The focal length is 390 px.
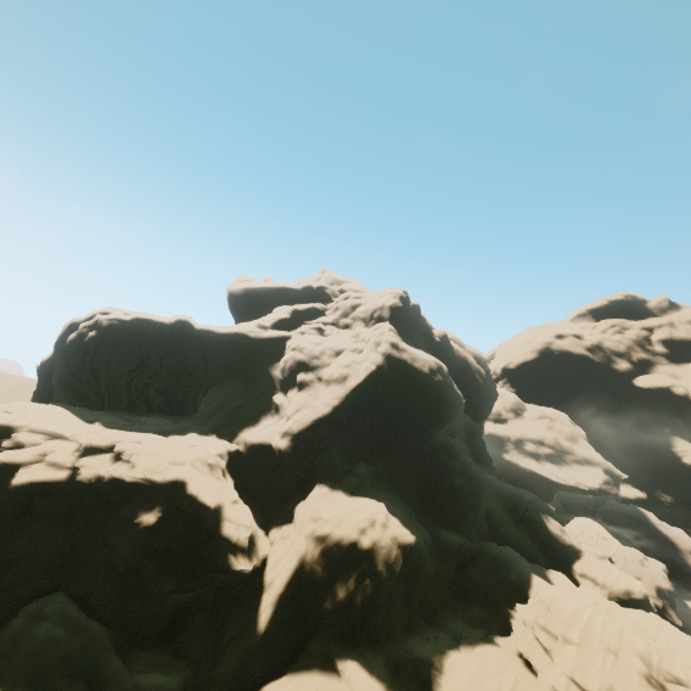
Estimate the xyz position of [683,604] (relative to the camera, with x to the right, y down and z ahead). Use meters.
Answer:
(52.28, 40.23, 59.19)

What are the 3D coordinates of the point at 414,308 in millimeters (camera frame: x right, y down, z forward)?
(11097, -5791, 63371)

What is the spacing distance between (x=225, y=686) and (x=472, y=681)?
14.3 metres

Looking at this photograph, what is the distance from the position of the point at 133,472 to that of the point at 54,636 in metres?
9.23

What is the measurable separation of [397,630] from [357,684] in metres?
5.09

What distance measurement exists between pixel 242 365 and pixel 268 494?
17371 mm

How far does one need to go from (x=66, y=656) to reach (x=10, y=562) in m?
7.54

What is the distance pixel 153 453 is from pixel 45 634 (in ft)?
37.1

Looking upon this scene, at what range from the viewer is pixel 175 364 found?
4674cm

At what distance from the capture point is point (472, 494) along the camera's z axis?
39350mm

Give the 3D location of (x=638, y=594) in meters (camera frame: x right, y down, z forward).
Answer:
(29.83, 25.50, 38.99)

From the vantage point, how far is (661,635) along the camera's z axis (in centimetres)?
3071

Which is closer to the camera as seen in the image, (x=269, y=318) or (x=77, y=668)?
(x=77, y=668)

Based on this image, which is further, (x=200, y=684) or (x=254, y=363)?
(x=254, y=363)

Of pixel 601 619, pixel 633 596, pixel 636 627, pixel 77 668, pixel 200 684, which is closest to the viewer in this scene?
pixel 77 668

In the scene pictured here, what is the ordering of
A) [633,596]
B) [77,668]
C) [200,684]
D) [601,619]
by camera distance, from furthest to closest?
[633,596], [601,619], [200,684], [77,668]

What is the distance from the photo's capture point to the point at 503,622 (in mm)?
27083

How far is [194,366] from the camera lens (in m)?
47.7

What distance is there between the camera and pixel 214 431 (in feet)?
123

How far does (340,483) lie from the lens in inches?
1307

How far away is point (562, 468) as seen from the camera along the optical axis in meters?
78.9

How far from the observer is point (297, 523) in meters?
28.6
